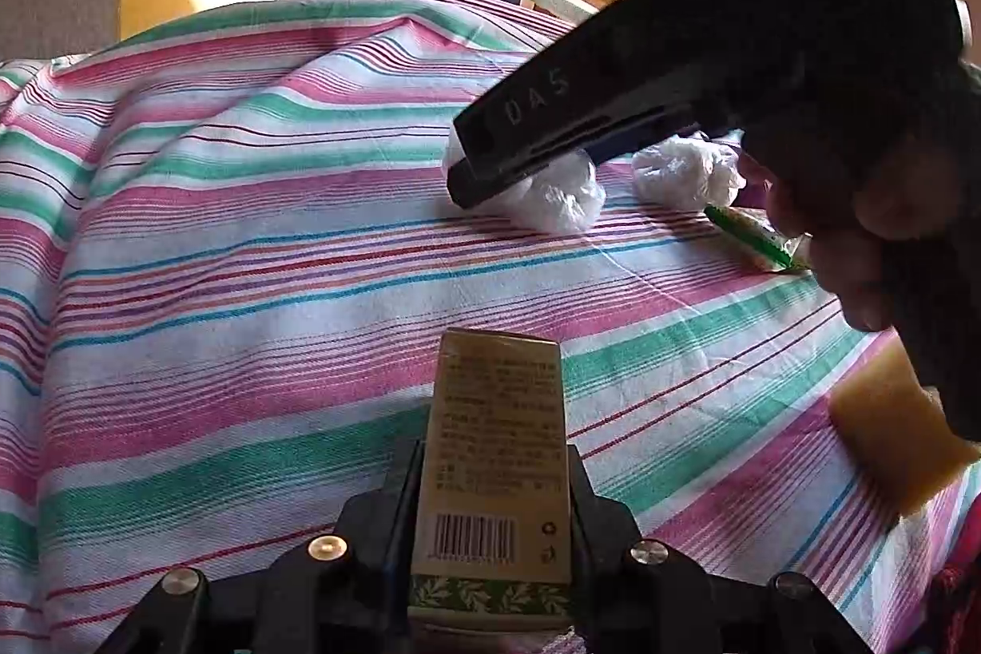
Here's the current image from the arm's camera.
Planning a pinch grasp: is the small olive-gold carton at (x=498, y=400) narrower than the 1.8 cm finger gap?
no

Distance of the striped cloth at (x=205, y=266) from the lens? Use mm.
146 mm

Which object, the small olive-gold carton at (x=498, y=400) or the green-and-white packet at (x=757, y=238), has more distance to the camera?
the green-and-white packet

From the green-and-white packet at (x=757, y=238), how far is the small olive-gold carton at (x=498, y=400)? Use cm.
20.7 cm

